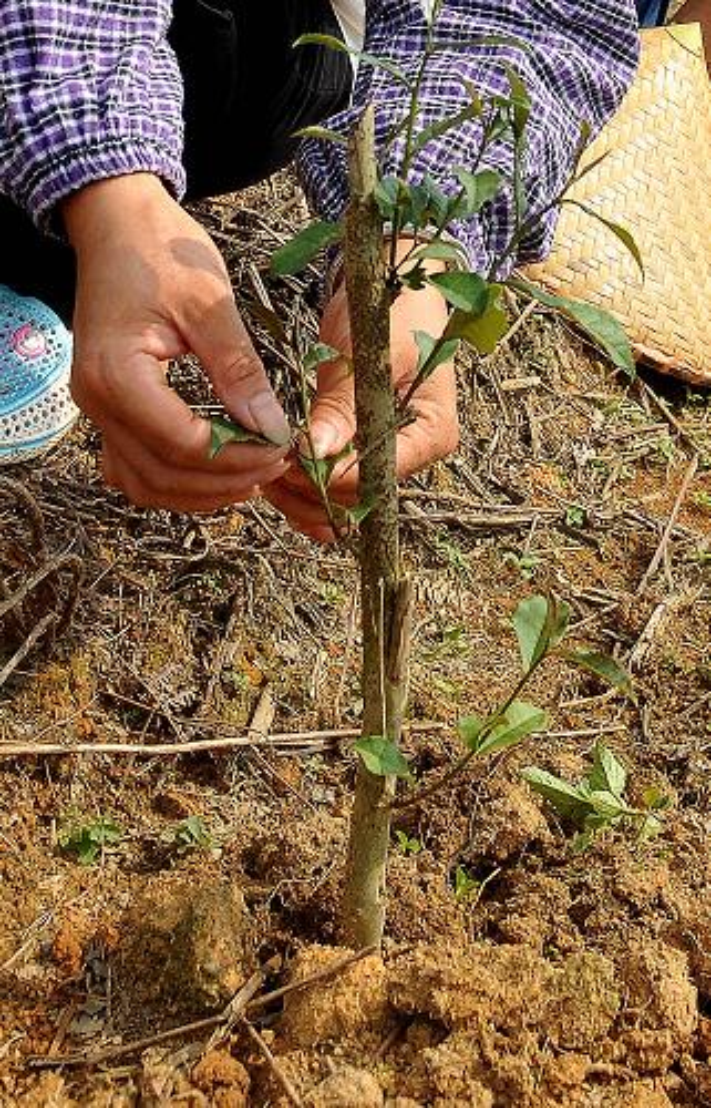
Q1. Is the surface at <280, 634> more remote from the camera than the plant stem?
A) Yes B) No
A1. A

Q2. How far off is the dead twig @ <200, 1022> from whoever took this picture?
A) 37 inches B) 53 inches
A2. A

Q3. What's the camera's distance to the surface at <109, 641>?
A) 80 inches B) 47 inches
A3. B

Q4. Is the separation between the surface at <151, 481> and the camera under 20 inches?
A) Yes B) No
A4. B

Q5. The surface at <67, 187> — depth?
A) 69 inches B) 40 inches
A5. B

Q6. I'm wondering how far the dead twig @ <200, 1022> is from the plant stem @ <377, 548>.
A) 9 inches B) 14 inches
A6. A

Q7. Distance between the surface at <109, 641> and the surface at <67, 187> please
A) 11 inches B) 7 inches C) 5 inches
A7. A

